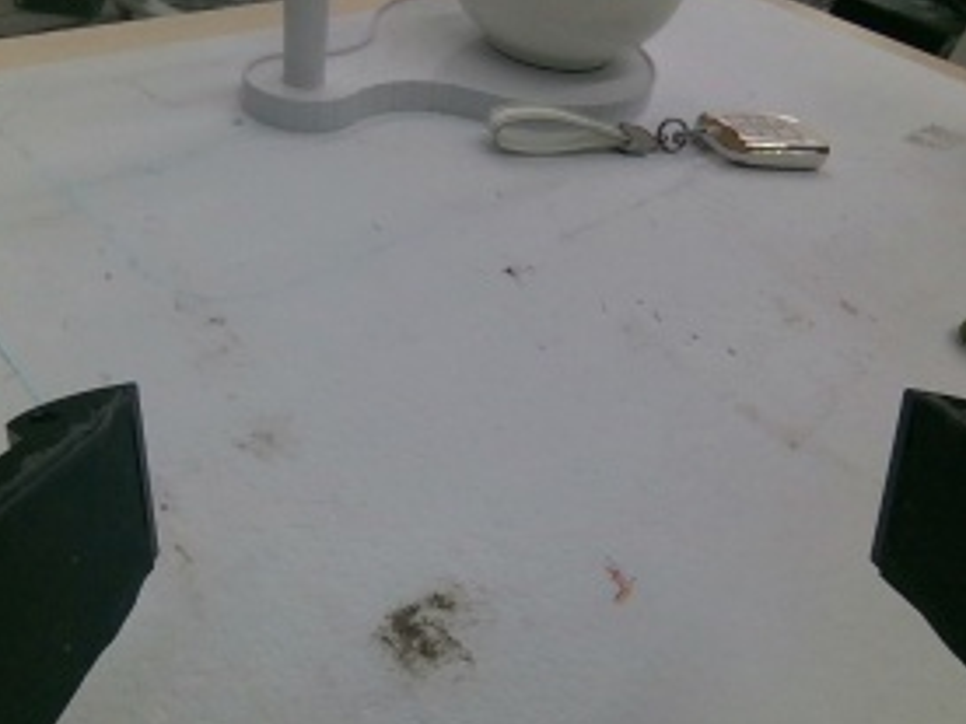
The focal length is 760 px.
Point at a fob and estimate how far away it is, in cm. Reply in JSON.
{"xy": [761, 138], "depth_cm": 39.8}
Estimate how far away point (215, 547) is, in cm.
19.6
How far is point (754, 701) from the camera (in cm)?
18.8
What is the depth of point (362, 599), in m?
0.19
